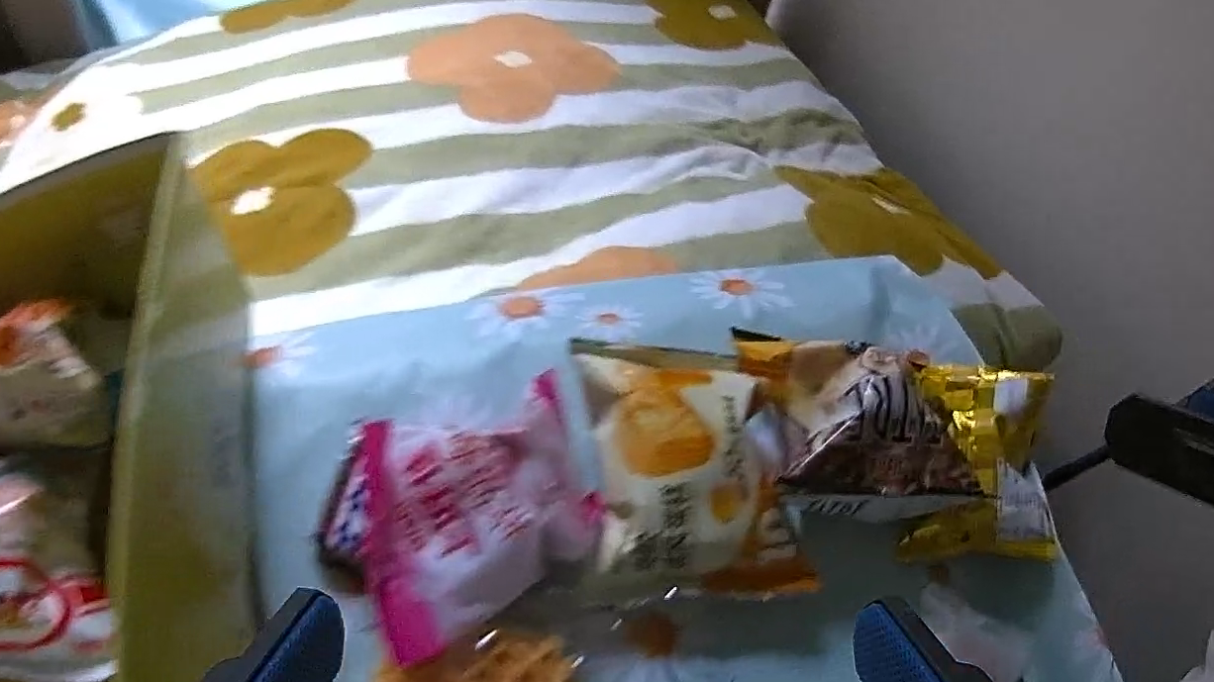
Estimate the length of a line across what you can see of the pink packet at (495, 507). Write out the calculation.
True span ≈ 9.2 cm
Edge pixels: (363, 553), (575, 480)
Span in pixels = √((575 − 363)² + (553 − 480)²) = 224 px
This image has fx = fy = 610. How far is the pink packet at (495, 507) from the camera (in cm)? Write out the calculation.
Distance from the camera = focal length × true span ÷ span in pixels = 610 × 9.2 ÷ 224 = 25.1 cm
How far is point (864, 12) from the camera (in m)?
0.852
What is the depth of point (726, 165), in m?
0.693
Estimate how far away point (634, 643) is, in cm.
25.6
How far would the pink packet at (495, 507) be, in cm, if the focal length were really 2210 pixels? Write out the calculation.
Distance from the camera = focal length × true span ÷ span in pixels = 2210 × 9.2 ÷ 224 = 90.8 cm
